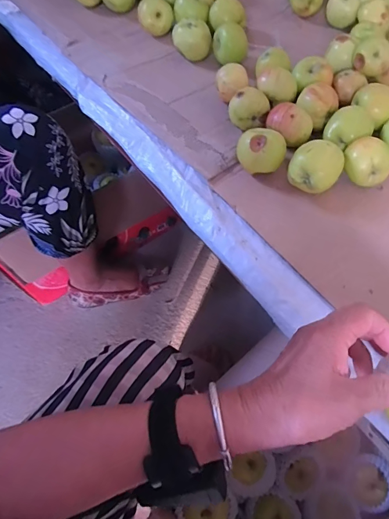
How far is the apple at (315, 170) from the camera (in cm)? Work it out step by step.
Edge pixels: (287, 166), (344, 166)
Real span ~ 7.3 cm
Span in pixels = 344 - 287 = 57 px
Focal length ~ 370 px
Distance = focal length * real span / span in pixels = 370 * 7.3 / 57 = 47.4 cm
